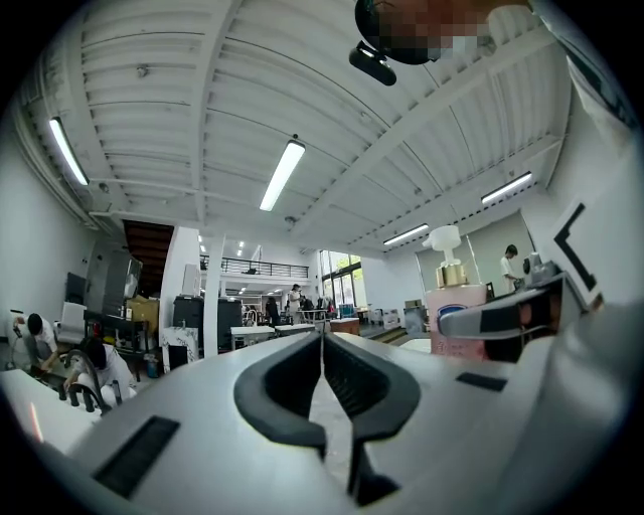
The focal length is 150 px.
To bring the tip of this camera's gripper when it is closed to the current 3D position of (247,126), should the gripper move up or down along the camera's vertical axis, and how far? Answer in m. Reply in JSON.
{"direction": "up", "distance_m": 1.479}

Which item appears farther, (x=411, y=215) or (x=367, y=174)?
(x=411, y=215)

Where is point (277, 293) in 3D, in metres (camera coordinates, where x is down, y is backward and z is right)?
(1.385, -5.767, -1.727)

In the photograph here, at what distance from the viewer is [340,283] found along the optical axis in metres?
5.635

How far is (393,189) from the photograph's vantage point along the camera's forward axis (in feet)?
7.730

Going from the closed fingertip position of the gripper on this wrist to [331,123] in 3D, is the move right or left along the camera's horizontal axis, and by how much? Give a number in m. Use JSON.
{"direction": "right", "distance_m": 0.104}

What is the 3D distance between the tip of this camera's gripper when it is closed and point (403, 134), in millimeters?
1992

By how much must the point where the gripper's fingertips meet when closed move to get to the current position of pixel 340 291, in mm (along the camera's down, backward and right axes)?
(1196, -5498, 721)

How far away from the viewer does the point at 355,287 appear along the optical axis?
5.474 meters

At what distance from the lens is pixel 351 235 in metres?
4.034

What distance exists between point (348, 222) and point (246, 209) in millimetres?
2195

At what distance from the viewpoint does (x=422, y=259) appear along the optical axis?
425.7 centimetres

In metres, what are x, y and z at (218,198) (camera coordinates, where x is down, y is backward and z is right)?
(-1.033, -2.250, -1.773)

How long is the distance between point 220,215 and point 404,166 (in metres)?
3.393

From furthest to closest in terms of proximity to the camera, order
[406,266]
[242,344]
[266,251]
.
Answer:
[266,251] → [406,266] → [242,344]

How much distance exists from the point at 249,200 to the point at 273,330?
2.324 m

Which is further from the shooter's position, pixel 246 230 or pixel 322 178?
pixel 246 230

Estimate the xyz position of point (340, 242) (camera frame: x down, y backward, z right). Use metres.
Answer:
(-0.447, -4.432, 0.571)

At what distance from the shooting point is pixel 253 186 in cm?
212.6

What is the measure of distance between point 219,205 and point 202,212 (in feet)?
1.104

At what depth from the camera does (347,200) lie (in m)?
2.629

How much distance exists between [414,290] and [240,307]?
15.800ft

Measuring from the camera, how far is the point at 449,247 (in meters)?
0.155

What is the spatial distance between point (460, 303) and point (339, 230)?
12.192ft

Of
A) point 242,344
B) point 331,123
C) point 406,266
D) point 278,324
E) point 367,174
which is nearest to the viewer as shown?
point 331,123

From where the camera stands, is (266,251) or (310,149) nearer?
(310,149)

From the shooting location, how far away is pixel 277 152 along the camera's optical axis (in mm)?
1628
